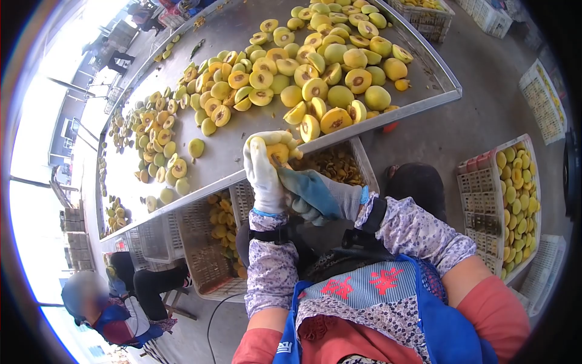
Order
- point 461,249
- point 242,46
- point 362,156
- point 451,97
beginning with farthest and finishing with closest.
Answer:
point 242,46, point 362,156, point 451,97, point 461,249

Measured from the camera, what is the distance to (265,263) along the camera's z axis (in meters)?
0.303

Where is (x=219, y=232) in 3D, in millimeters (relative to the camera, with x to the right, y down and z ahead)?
(-350, 271, 803)

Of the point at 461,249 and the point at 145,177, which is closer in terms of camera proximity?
the point at 461,249

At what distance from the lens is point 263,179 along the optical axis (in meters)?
0.291

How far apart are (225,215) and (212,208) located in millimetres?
78

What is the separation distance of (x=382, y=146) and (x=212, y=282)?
0.967 metres

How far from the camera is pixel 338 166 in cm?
68.5

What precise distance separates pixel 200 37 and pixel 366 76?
795 mm

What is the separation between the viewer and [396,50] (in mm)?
328

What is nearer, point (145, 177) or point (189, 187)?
point (189, 187)

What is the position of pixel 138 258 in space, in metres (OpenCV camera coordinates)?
(-1.168, 0.633, 0.929)

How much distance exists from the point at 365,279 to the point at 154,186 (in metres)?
0.756

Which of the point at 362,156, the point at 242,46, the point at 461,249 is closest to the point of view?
the point at 461,249

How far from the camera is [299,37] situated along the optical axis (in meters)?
0.470

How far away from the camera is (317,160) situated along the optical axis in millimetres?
737

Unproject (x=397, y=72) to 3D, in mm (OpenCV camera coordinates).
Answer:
(246, -243, 343)

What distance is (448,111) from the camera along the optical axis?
22.02 inches

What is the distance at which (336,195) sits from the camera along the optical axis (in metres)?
0.273

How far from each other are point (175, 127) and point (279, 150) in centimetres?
52.1

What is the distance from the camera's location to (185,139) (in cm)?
54.4

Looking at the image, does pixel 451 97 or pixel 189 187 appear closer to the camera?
pixel 451 97

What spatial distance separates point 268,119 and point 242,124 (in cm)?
7.8
